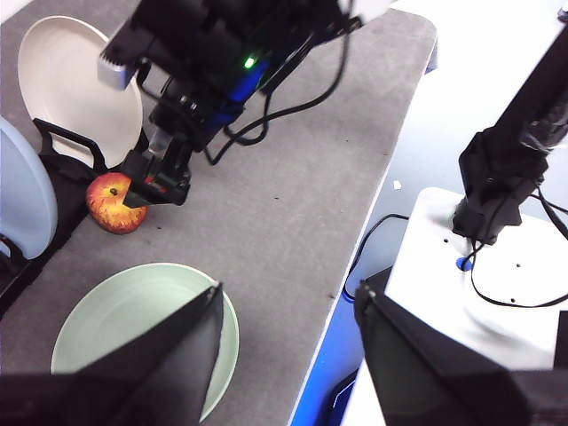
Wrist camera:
What distance is the green plate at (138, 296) from the robot's fingertips, in m? Format: JSON
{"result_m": 0.420}

What's the spacing between the jaw tips and the apple, in m? Format: JSON
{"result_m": 0.446}

